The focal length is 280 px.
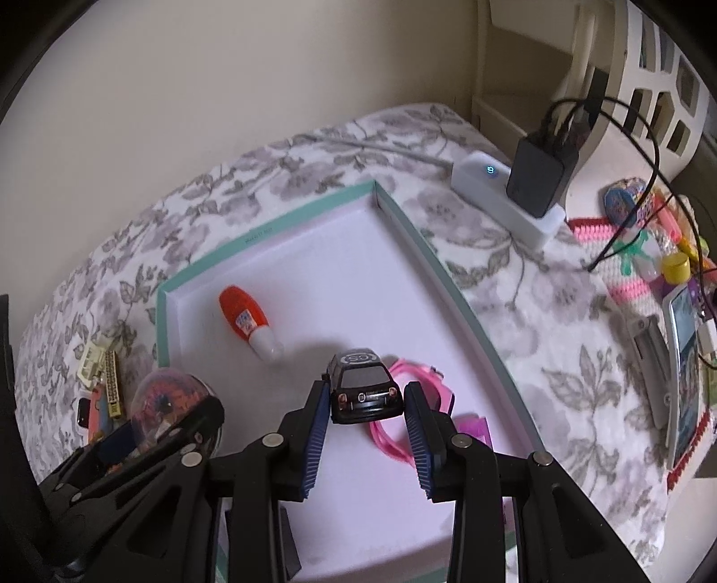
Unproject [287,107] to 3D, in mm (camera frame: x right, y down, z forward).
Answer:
(-112, -305, 308)

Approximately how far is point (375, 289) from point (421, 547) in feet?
0.63

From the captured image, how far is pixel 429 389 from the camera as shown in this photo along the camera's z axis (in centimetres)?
17.2

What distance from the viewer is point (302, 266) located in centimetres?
23.0

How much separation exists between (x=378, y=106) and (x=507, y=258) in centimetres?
32.9

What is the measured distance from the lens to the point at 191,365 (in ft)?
0.67

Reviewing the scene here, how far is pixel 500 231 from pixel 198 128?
0.42 meters

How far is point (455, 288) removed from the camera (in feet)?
0.57

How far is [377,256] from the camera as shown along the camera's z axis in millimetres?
225

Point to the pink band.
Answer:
(446, 394)

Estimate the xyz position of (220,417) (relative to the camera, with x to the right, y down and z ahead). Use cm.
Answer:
(-8.1, 5.7, 13.4)

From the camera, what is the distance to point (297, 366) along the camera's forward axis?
19.5cm

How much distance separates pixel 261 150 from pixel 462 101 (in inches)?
14.16

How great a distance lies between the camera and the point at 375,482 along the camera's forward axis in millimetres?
156

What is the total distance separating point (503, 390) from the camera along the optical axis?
15.9 cm

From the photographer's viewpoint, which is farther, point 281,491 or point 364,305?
point 364,305

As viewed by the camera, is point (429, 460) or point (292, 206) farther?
point (292, 206)

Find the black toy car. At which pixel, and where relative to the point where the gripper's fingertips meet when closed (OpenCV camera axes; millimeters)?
(364, 391), offset (-1, -5, -17)
